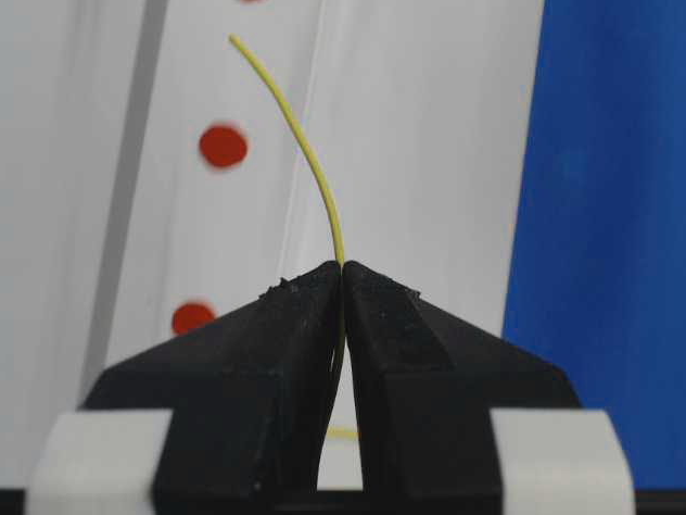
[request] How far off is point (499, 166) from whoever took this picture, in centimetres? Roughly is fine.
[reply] The depth is 27 centimetres.
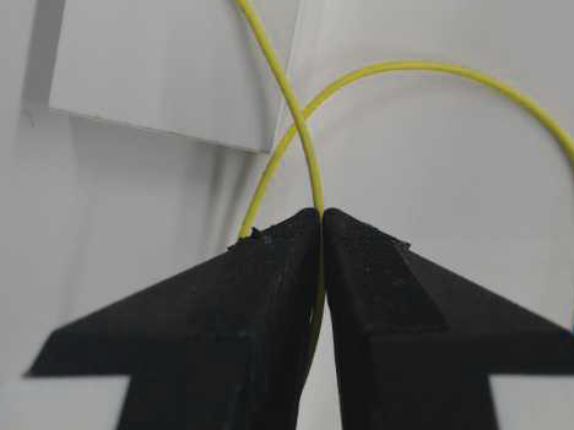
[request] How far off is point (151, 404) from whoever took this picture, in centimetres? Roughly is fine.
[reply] The depth is 7 centimetres.
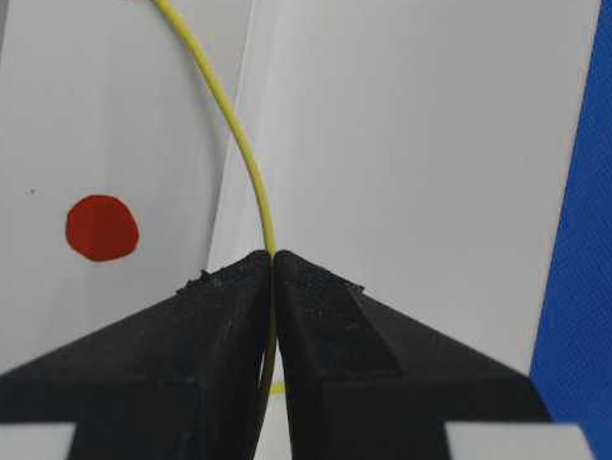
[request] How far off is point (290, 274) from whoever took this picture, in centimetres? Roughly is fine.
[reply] The depth is 14 centimetres.
